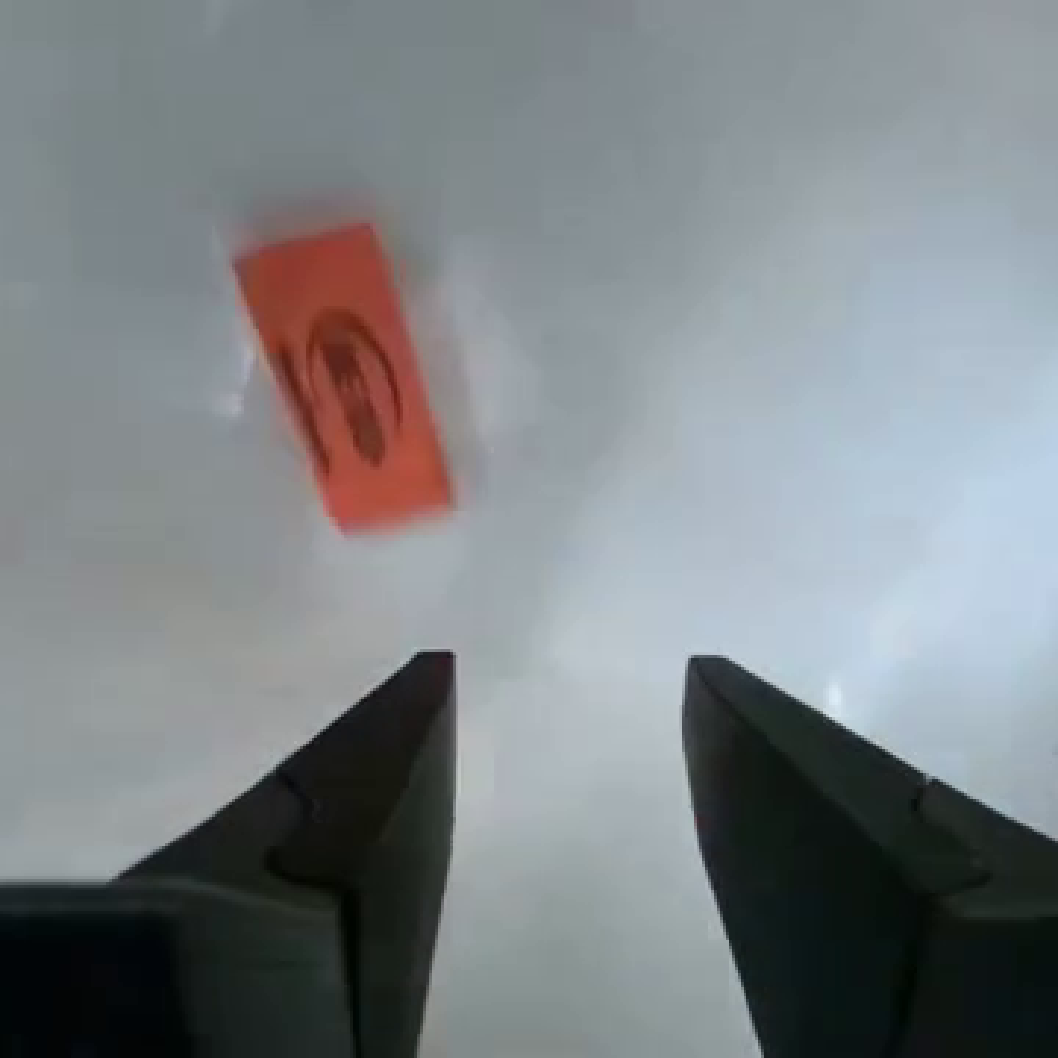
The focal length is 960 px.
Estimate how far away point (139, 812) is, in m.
0.19
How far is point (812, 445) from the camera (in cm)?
16.7
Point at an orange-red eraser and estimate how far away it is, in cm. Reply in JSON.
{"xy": [312, 280], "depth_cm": 13.6}
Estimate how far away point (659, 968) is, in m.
0.25
